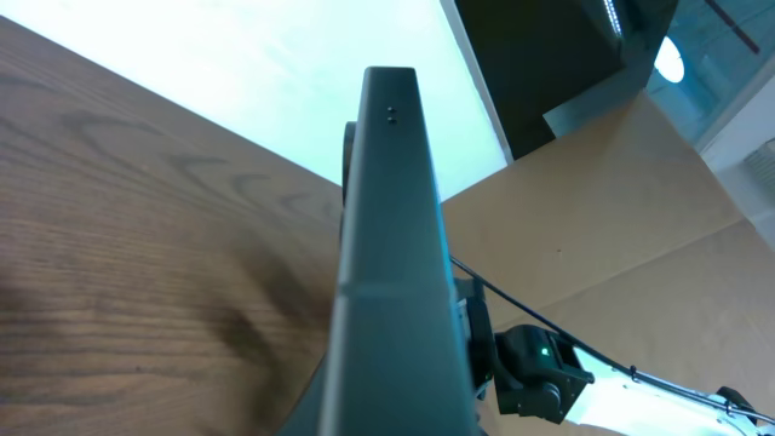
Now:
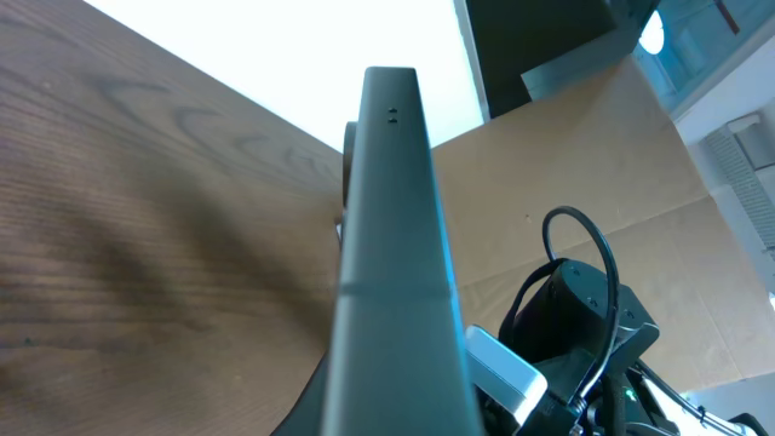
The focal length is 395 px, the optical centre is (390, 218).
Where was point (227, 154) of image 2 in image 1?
[277, 210]
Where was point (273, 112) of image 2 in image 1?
[312, 170]
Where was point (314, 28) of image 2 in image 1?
[347, 97]
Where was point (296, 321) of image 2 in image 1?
hidden
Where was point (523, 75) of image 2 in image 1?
[545, 115]
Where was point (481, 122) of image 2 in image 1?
[504, 165]
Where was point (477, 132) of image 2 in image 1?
[501, 175]
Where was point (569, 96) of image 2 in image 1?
[588, 133]
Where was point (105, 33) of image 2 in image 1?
[182, 120]
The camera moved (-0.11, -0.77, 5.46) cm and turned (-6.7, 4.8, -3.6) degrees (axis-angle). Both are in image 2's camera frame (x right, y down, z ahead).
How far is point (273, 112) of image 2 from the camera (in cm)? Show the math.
Match in image 1: (312, 170)
Lens distortion: small
Corrected for the turn = (312, 170) rotated by (6.7, -4.8, 3.6) degrees = (280, 115)
Parallax in x = 280 - 273 = 7 px, too small to triangulate
Estimated depth ~ 72.4 cm
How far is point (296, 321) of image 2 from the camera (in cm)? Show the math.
Match in image 1: hidden, so can't triangulate
Estimated depth ~ 52.8 cm
